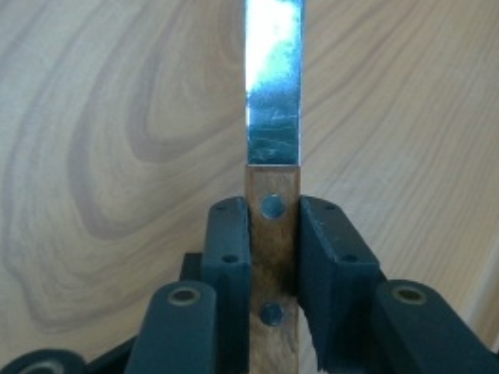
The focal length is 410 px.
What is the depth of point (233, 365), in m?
0.076
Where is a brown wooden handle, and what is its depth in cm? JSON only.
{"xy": [273, 259], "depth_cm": 9.4}
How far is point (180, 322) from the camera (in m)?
0.062
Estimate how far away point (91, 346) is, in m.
0.118
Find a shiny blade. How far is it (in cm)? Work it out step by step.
Pixel: (273, 80)
Edges: (246, 70), (301, 70)
Size in pixels = 301 - 246 = 55 px
True size ≈ 1.2 cm
Distance from the camera = focal length · true size / size in pixels = 410 · 1.2 / 55 = 8.9 cm
